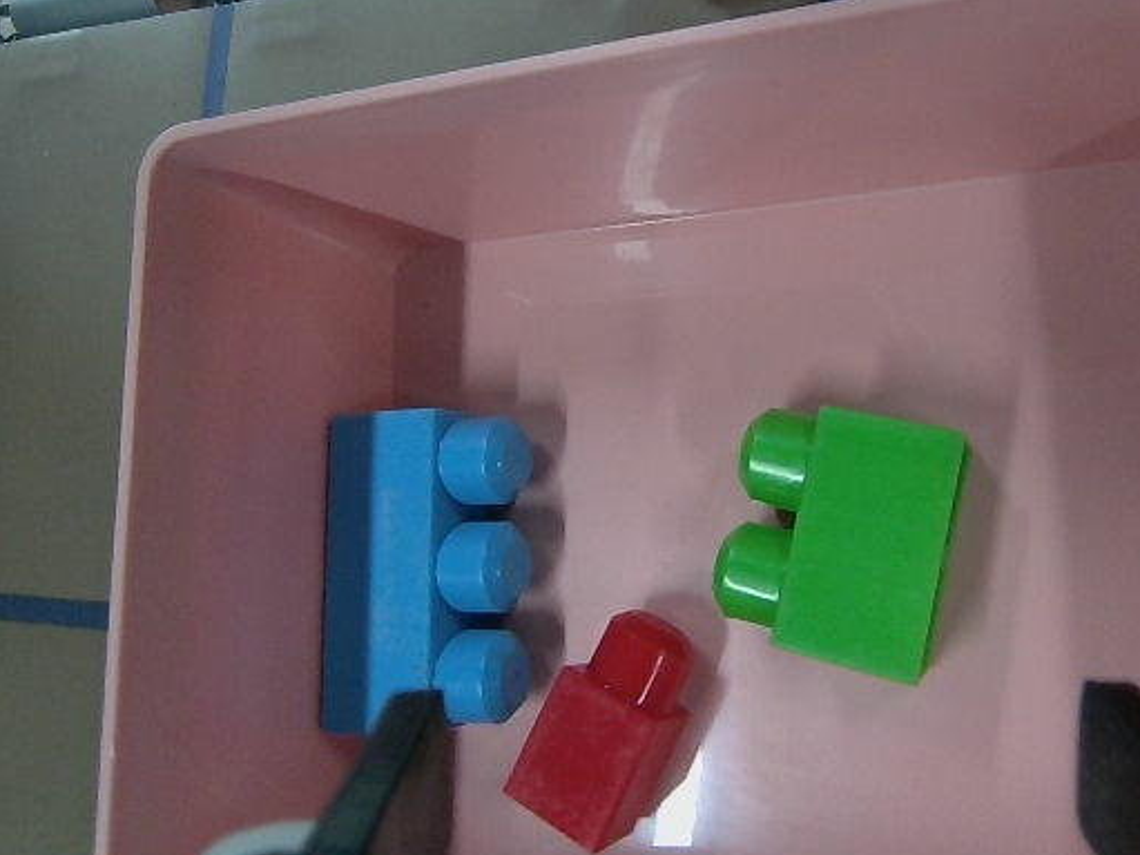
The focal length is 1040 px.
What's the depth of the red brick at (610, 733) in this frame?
Around 281 millimeters.

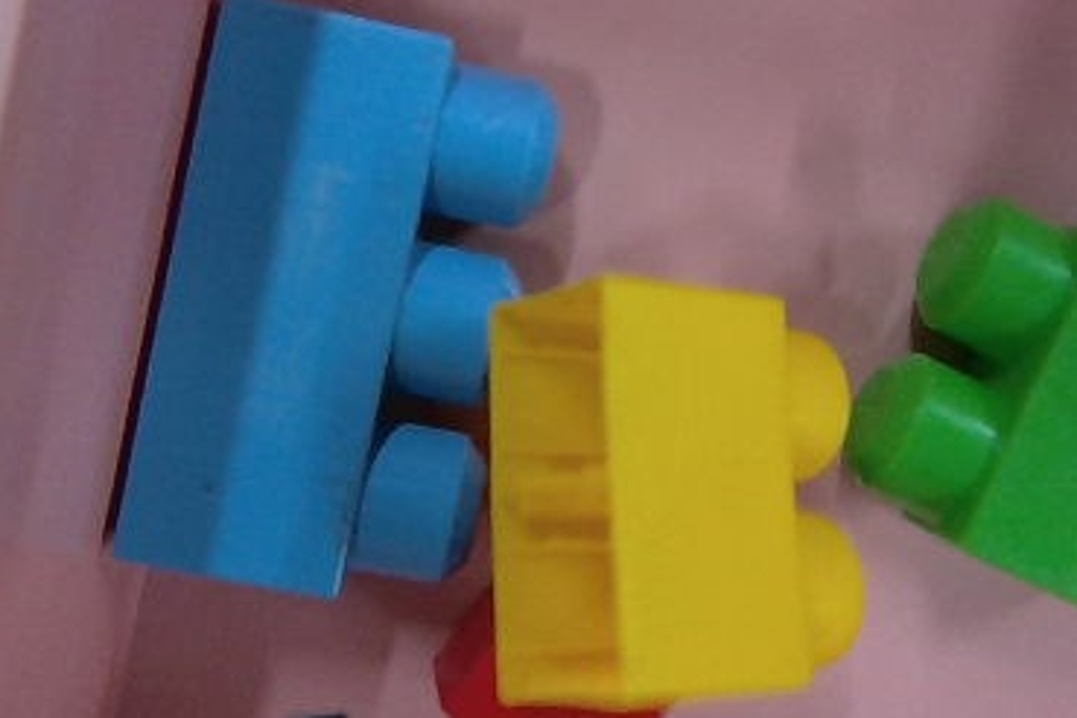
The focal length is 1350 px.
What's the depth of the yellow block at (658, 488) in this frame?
Around 181 millimeters.

